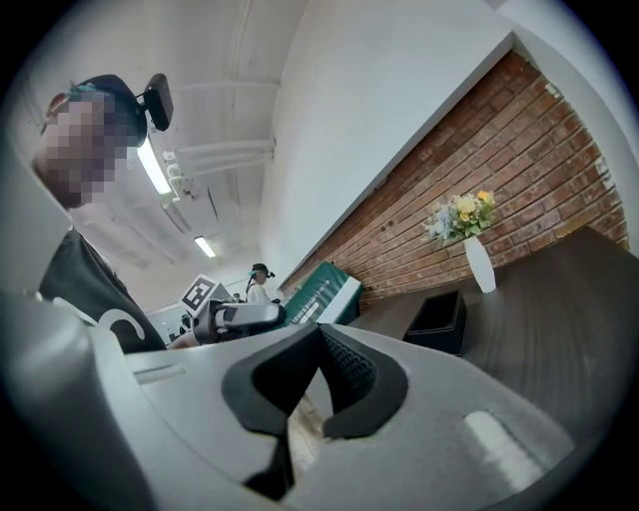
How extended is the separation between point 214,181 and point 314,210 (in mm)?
1954

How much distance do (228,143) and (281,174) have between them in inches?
29.21

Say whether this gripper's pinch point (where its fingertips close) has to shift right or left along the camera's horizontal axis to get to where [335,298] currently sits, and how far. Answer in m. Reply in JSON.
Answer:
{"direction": "right", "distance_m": 0.026}

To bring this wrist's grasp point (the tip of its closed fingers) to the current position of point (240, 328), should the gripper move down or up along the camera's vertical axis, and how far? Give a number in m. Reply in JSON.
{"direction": "down", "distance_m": 0.042}

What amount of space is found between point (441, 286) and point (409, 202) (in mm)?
480

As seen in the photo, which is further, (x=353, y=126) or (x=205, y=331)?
(x=353, y=126)

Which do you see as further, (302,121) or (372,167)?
(302,121)

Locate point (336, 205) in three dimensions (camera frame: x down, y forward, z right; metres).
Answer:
(-0.325, 1.032, 0.113)

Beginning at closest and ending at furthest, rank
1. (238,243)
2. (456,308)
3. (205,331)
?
(205,331) < (456,308) < (238,243)

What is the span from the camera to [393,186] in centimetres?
76.1

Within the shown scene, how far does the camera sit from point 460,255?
1.838ft

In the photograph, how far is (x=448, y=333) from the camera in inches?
9.92

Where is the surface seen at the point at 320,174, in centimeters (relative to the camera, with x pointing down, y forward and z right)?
(-58.4, 106.8, 0.0)

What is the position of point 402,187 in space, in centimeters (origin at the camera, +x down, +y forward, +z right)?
(-34.6, 71.9, 44.1)

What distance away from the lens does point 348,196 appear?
90.8 centimetres

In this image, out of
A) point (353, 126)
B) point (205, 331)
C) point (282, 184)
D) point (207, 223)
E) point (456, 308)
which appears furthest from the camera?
point (207, 223)

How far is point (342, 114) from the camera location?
0.706 metres

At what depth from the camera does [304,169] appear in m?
1.245

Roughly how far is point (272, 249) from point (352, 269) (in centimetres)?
239.6

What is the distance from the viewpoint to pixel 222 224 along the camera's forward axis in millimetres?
3050

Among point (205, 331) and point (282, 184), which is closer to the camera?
point (205, 331)

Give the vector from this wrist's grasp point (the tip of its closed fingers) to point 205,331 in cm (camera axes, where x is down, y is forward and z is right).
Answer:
(5.0, 4.4, -14.0)

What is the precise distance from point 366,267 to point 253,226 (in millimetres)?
3373

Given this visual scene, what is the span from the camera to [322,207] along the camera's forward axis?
118.0 cm

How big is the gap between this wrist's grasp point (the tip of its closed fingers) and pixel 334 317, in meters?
0.072

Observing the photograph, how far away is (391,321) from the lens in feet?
2.078

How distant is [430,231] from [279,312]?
58.0cm
